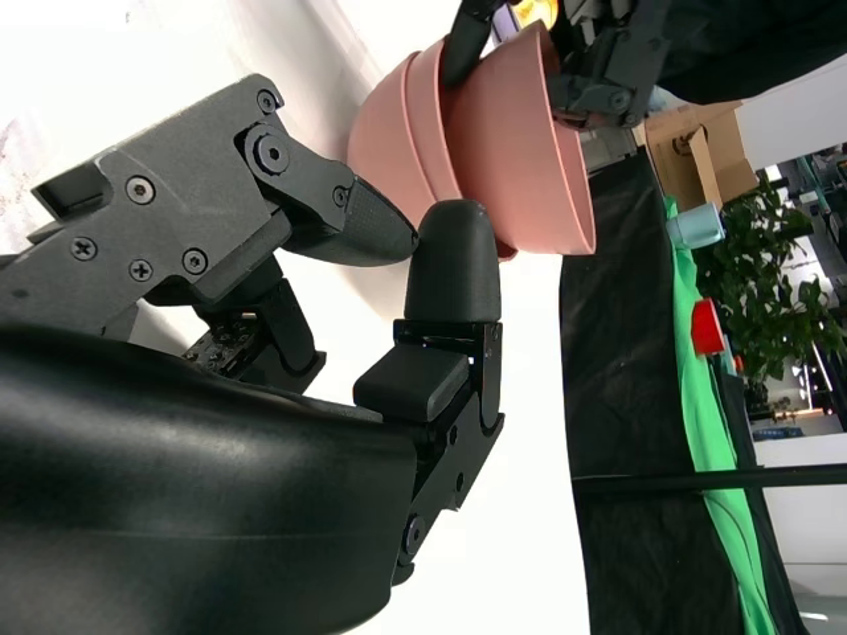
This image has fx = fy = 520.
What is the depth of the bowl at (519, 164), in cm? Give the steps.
Real size ≈ 10.7 cm
Opposite edges: (488, 55), (544, 251)
Size in pixels = √((544 - 488)² + (251 - 55)²) = 204 px
Depth = focal length · real size / size in pixels = 520 · 10.7 / 204 = 27.3 cm
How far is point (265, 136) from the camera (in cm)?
8.7
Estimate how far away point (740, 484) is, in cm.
67.3
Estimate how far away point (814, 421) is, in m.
4.074
